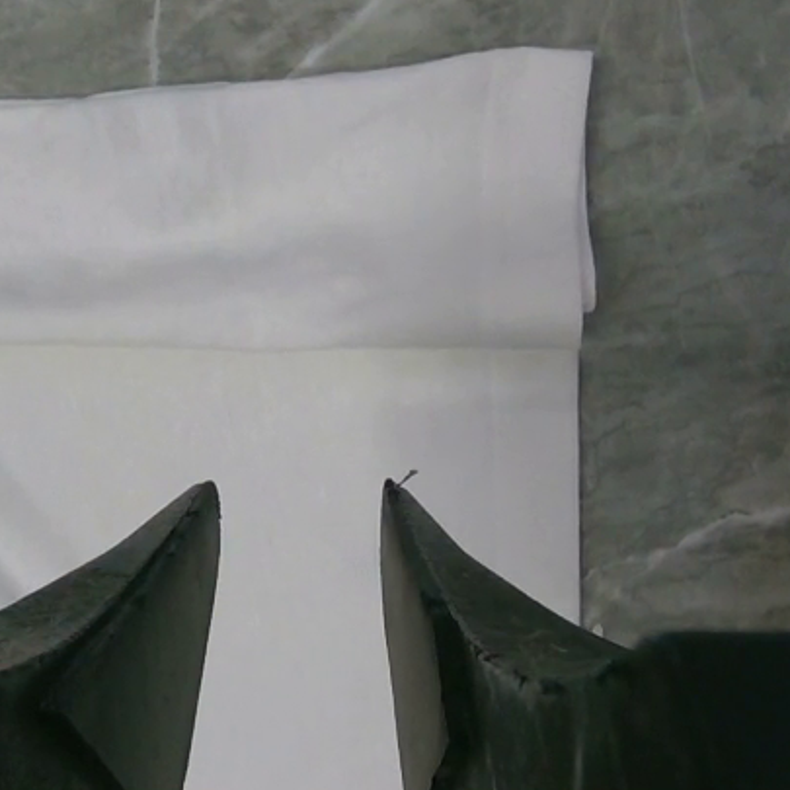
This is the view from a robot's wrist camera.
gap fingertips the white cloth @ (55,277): 13.0 cm.
